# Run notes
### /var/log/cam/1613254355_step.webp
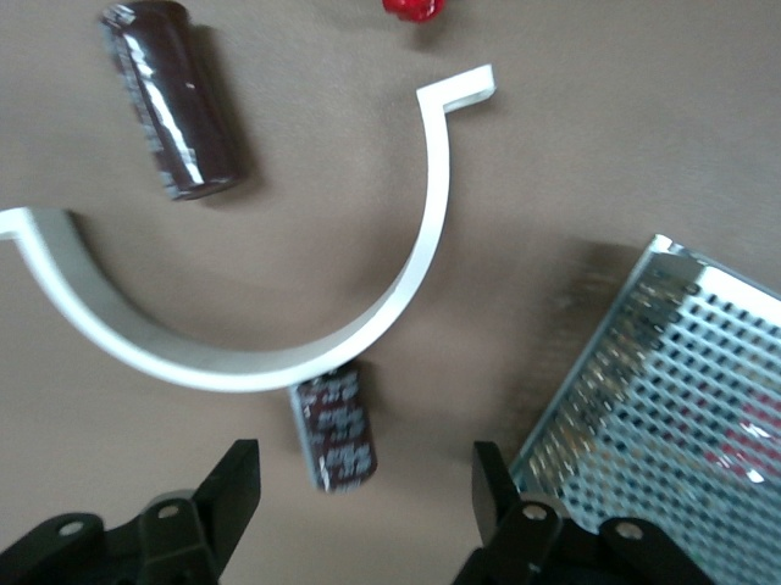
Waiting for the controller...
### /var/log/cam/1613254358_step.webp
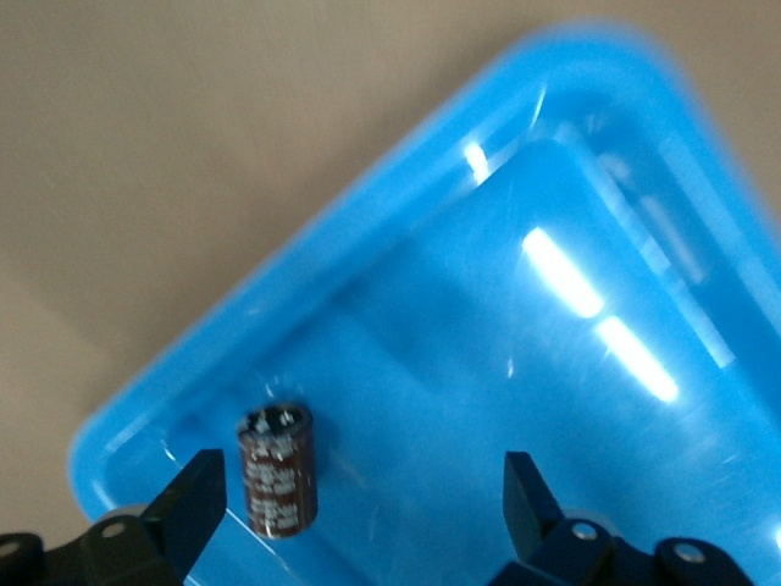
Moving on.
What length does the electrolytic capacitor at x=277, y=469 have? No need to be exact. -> Estimated 0.05 m.
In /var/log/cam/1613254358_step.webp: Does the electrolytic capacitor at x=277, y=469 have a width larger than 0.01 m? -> yes
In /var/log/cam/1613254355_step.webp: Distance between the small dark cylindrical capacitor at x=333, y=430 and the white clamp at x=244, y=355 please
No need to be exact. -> Around 0.05 m, point to point.
